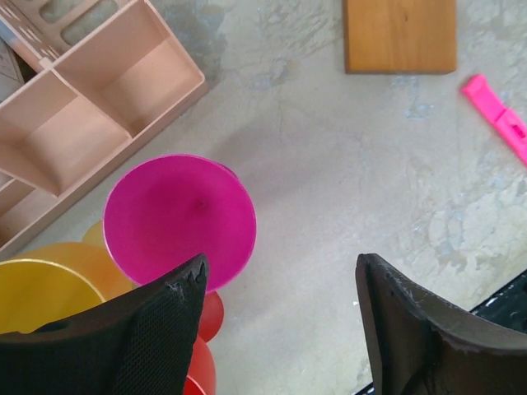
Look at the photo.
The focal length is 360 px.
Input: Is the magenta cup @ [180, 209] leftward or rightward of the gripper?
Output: left
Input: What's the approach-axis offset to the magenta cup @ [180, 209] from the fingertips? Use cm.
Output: 10.9
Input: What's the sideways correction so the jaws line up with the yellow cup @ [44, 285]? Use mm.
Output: left 182
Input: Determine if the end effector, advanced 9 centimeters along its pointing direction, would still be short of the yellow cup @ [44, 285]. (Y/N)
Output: N
